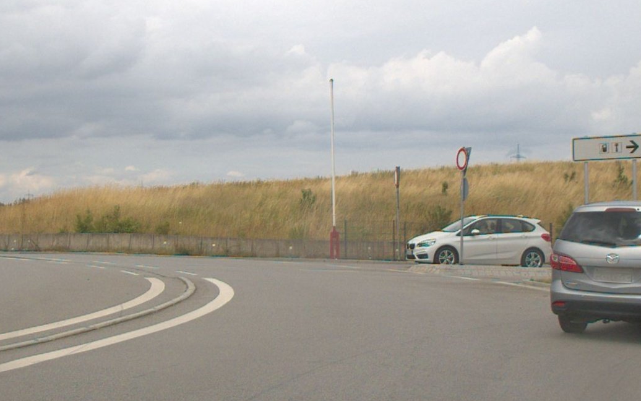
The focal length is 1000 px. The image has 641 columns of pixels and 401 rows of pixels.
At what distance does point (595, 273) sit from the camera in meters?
11.8

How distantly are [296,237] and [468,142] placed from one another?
14.1 m

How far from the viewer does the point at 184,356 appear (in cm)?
979

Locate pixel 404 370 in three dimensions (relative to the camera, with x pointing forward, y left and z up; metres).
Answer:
(9.39, -0.76, -1.49)

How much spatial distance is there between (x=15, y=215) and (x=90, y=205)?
4.65 metres

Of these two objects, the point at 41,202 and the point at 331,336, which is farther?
the point at 41,202

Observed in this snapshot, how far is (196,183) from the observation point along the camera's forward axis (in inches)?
2326

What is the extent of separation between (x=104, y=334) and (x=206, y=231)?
96.8ft

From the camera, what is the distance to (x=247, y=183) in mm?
55614

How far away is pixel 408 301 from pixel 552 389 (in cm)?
882

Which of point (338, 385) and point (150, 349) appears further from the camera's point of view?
point (150, 349)

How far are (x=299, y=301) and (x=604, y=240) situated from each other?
6.01 metres

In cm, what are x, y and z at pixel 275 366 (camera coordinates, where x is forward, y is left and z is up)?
(951, 43, -149)

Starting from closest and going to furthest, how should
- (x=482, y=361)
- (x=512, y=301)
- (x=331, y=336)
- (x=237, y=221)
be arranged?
1. (x=482, y=361)
2. (x=331, y=336)
3. (x=512, y=301)
4. (x=237, y=221)

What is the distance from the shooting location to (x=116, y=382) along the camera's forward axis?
28.0 ft

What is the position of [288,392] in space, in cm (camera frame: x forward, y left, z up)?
(821, 26, -149)

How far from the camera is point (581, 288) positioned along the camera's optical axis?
11.7m

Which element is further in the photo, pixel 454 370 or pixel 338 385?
pixel 454 370

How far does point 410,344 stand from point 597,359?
1.98 m

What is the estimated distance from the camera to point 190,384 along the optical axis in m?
8.44

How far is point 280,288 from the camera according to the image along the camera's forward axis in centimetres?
1912

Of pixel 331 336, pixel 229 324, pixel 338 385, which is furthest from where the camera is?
pixel 229 324

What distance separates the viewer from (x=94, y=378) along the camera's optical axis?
848 cm
